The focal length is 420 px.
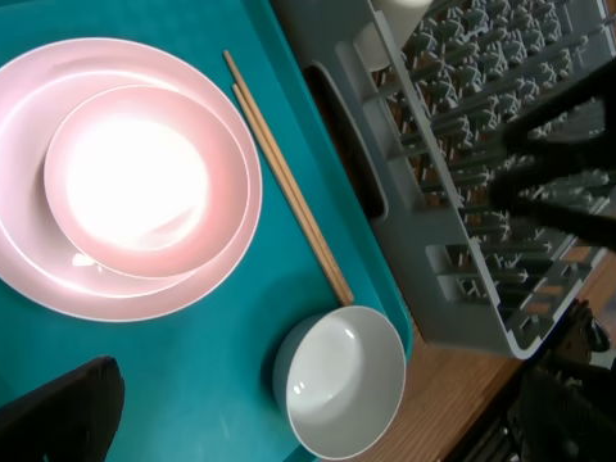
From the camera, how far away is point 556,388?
81 millimetres

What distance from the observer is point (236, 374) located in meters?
0.330

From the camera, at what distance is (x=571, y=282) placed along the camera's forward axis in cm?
41.9

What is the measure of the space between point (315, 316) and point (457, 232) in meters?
0.137

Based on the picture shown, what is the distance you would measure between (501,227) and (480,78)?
21.5cm

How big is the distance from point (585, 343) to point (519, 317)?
0.232 m

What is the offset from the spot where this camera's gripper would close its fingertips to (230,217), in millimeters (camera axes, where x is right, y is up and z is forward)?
(-58, 44, 207)

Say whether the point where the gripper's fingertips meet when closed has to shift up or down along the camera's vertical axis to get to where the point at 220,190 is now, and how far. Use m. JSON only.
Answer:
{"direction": "up", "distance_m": 0.064}

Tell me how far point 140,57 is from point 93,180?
3.54 inches

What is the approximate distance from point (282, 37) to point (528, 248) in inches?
12.26

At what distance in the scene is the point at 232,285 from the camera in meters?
0.332

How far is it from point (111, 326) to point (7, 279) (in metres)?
0.070

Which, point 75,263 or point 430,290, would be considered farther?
point 430,290

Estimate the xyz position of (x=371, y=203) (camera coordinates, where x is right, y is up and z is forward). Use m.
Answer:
(0.060, 0.026, 0.392)

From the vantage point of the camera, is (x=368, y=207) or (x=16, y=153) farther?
(x=368, y=207)

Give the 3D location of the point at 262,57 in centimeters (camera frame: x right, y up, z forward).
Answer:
(-3.8, 14.7, 35.4)

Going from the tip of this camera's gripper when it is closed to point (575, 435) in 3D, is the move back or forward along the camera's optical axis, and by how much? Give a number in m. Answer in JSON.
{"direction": "back", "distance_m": 0.021}

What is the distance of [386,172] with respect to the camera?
360mm

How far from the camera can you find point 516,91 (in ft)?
1.643

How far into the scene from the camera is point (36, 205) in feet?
0.868

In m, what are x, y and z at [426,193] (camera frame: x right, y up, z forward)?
(0.100, 0.032, 0.347)

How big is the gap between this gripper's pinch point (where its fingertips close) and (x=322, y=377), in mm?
290

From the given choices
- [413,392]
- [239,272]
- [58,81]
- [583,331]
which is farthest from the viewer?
[583,331]

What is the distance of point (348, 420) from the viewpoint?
1.188 ft

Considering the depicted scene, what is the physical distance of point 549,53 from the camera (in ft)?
1.744

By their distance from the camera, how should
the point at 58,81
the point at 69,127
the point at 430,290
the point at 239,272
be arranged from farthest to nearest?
the point at 430,290
the point at 239,272
the point at 58,81
the point at 69,127
